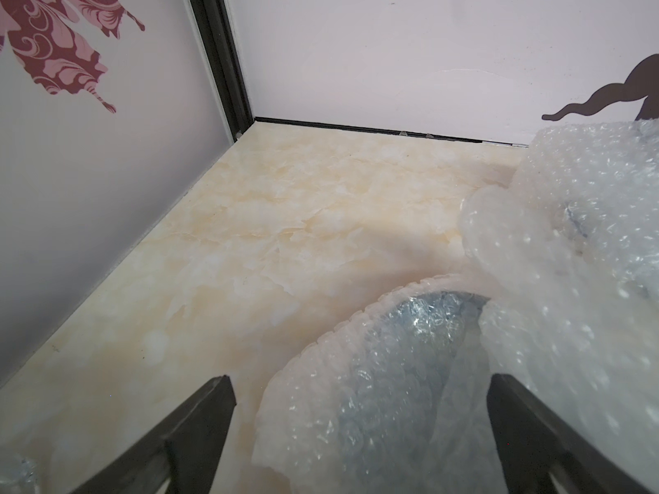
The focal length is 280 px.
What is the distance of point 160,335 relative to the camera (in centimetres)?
20.7

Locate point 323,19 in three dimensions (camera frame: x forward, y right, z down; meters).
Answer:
(0.370, -0.006, -0.289)

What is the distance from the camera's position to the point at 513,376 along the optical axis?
8.5 cm

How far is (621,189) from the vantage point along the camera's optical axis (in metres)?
0.16

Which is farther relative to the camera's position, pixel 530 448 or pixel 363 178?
pixel 363 178

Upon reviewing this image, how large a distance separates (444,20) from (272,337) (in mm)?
401

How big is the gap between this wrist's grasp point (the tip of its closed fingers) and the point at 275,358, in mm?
104

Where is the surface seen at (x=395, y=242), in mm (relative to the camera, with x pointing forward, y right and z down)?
(252, 63, -4)

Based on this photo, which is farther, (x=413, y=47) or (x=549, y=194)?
(x=413, y=47)

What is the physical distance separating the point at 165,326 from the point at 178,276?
4.3 centimetres

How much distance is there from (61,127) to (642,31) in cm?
61.6

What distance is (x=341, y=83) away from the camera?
0.42 metres

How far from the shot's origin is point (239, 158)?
36.6 cm

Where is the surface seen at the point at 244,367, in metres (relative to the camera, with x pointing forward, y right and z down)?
(0.186, -0.053, 0.073)

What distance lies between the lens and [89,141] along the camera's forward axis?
11.09 inches

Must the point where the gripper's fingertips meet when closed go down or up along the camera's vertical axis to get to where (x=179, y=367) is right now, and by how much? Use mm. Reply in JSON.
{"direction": "down", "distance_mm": 24}

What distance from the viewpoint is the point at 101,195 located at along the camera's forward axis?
0.30 metres

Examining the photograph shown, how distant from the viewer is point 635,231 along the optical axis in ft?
0.49

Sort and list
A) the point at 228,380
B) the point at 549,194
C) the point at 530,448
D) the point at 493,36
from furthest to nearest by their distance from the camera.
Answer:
the point at 493,36, the point at 549,194, the point at 228,380, the point at 530,448

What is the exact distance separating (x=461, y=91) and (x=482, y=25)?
0.07 meters

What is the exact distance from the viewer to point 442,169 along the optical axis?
327mm

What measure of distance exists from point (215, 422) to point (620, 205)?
0.798ft

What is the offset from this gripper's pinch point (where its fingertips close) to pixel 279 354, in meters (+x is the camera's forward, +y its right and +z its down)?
(0.094, -0.042, 0.019)

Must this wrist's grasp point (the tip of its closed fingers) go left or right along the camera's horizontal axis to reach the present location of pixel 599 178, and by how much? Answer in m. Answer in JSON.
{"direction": "right", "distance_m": 0.175}

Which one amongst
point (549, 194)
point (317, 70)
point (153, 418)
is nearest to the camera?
point (153, 418)

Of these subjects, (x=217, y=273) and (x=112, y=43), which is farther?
(x=112, y=43)

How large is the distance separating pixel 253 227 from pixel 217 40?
0.941ft
